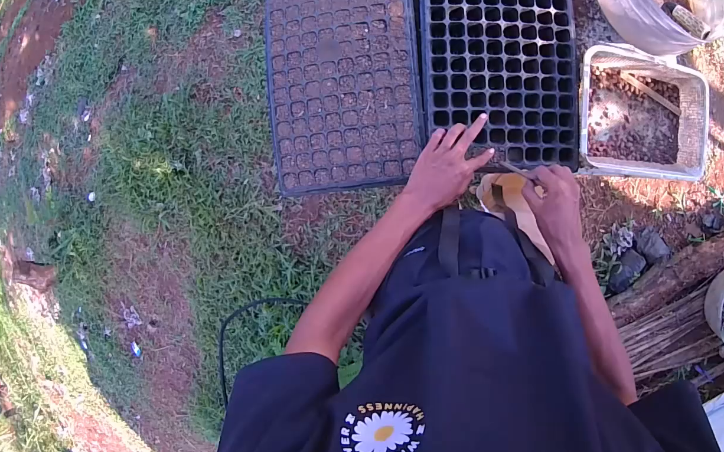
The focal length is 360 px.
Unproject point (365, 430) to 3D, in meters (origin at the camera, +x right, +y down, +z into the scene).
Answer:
(-0.003, 0.153, 0.241)

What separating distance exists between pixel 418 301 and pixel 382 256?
107 millimetres

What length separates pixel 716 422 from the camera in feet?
2.233

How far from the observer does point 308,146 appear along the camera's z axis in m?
0.638

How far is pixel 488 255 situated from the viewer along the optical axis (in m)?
0.409

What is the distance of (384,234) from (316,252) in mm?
1061

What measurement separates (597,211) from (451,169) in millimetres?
1043

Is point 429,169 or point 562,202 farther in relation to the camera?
point 429,169

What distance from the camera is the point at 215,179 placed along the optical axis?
1531mm

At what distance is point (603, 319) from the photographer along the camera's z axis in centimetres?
38.3

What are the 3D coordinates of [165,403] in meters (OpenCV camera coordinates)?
(-1.444, 1.211, 2.064)

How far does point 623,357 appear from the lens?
347mm

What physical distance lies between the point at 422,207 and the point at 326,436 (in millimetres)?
352

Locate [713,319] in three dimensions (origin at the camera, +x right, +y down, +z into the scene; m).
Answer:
(1.383, 0.388, 0.898)

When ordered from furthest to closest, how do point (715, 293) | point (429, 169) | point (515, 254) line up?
point (715, 293) > point (429, 169) > point (515, 254)

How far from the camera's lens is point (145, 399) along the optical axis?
2159 millimetres

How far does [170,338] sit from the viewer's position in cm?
190.1

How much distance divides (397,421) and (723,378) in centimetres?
216.9

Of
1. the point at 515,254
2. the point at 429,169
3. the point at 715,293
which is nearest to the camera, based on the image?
the point at 515,254

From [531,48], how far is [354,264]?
0.485 m

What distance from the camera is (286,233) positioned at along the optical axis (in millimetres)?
1558

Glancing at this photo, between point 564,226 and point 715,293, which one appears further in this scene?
point 715,293
